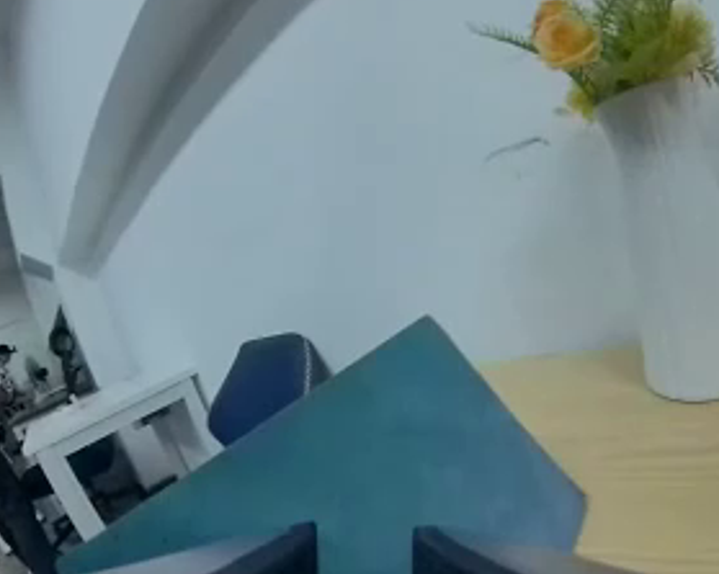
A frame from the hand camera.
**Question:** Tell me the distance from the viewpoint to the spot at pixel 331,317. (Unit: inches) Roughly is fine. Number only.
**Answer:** 28

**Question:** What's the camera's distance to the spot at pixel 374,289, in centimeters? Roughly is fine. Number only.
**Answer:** 61

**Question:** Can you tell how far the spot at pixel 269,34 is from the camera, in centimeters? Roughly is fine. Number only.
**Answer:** 61

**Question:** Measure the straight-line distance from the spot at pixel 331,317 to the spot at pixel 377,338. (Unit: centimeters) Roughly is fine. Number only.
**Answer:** 11

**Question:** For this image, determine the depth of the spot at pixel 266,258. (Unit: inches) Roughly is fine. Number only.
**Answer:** 31

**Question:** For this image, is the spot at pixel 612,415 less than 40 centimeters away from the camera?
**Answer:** yes

